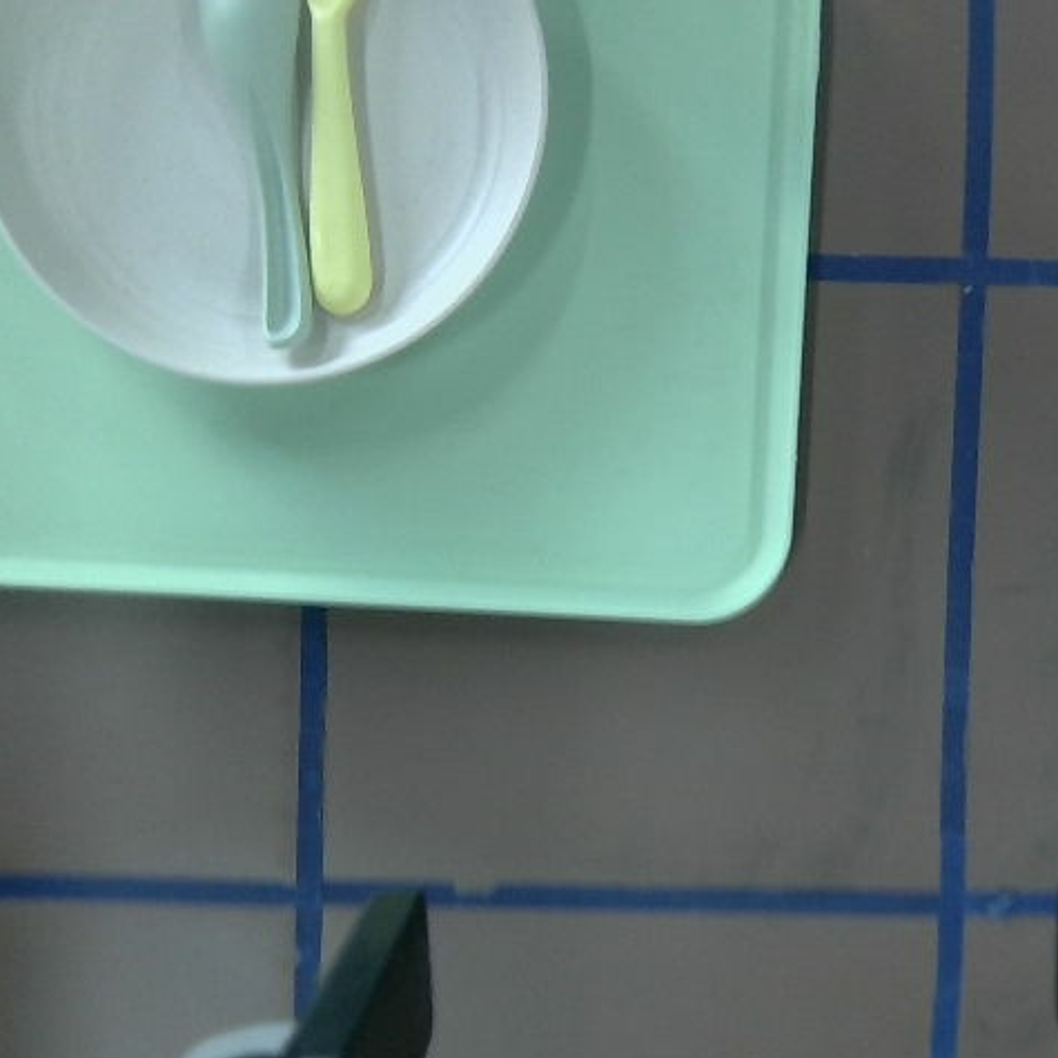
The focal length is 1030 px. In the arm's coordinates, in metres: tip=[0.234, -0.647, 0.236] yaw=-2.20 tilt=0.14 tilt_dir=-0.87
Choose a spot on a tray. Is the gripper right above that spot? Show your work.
Tray: pixel (573, 451)
Going straight down, the gripper lands at: (677, 709)
Error right in the image ≈ -0.038 m
Error up in the image ≈ 0.098 m
Image right, in the arm's axes = (cos(yaw), sin(yaw)) = (cos(-2.20), sin(-2.20)) = (-0.589, -0.808)
Image up, in the arm's axes = (-sin(yaw), cos(yaw)) = (0.808, -0.589)
Move = error right × image right + error up × image up = -0.038 × (-0.589, -0.808) + 0.098 × (0.808, -0.589) = (0.102, -0.027) m
New position = tip + move = (0.234, -0.647) + (0.102, -0.027) = (0.336, -0.674) m
Length of the move = √(0.102² + (-0.027)²) = 0.106 m
Lined up (within 0.02 m)? 0.106 ≥ 0.02, so no
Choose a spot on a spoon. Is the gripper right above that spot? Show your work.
Spoon: pixel (250, 34)
Going straight down, the gripper lands at: (677, 709)
Error right in the image ≈ -0.147 m
Error up in the image ≈ 0.243 m
Image right, in the arm's axes = (cos(yaw), sin(yaw)) = (cos(-2.20), sin(-2.20)) = (-0.589, -0.808)
Image up, in the arm's axes = (-sin(yaw), cos(yaw)) = (0.808, -0.589)
Move = error right × image right + error up × image up = -0.147 × (-0.589, -0.808) + 0.243 × (0.808, -0.589) = (0.283, -0.024) m
New position = tip + move = (0.234, -0.647) + (0.283, -0.024) = (0.517, -0.671) m
Length of the move = √(0.283² + (-0.024)²) = 0.284 m
Lined up (within 0.02 m)? 0.284 ≥ 0.02, so no
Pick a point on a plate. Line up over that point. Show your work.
Plate: pixel (103, 123)
Going straight down, the gripper lands at: (677, 709)
Error right in the image ≈ -0.206 m
Error up in the image ≈ 0.218 m
Image right, in the arm's axes = (cos(yaw), sin(yaw)) = (cos(-2.20), sin(-2.20)) = (-0.589, -0.808)
Image up, in the arm's axes = (-sin(yaw), cos(yaw)) = (0.808, -0.589)
Move = error right × image right + error up × image up = -0.206 × (-0.589, -0.808) + 0.218 × (0.808, -0.589) = (0.297, 0.038) m
New position = tip + move = (0.234, -0.647) + (0.297, 0.038) = (0.531, -0.609) m
Length of the move = √(0.297² + 0.038²) = 0.299 m
Lined up to begin with (within 0.02 m)? 0.299 ≥ 0.02, so no
